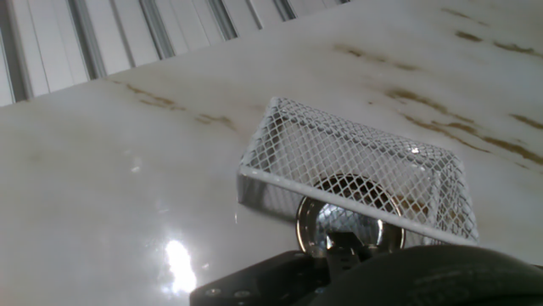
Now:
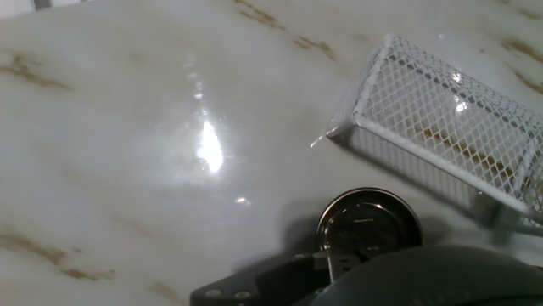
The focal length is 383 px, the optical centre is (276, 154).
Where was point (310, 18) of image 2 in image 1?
[208, 97]
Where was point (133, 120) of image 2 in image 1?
[34, 218]
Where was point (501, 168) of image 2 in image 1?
[411, 202]
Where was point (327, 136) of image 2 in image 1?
[238, 201]
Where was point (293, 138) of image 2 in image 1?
[205, 209]
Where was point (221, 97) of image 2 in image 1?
[126, 181]
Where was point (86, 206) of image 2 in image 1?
out of view
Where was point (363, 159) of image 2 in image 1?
[278, 218]
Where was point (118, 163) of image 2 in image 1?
[17, 266]
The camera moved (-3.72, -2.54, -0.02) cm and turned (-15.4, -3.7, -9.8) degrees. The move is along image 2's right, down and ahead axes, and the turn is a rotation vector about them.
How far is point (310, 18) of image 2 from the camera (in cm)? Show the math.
In image 1: (208, 97)
Lens distortion: small
With the camera's turn undone = (208, 97) rotated by (15.4, 3.7, 9.8) degrees = (249, -24)
Disparity in x = 249 - 310 = -61 px
Pixels from centre = 249 - 276 = -27 px
Depth = (focal length × move right - pixels from centre × move ahead) / disparity = (383 × (-3.72) - (-27) × (-0.02)) / (-61) = (-1424.76 - 0.54) / (-61) = -1425.3 / (-61) = 23.4 cm
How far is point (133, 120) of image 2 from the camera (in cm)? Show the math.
In image 1: (34, 218)
Lens distortion: small
With the camera's turn undone = (34, 218) rotated by (15.4, 3.7, 9.8) degrees = (68, 76)
Disparity in x = 68 - 133 = -65 px
Pixels from centre = 68 - 276 = -208 px
Depth = (focal length × move right - pixels from centre × move ahead) / disparity = (383 × (-3.72) - (-208) × (-0.02)) / (-65) = (-1424.76 - 4.16) / (-65) = -1428.92 / (-65) = 22.0 cm
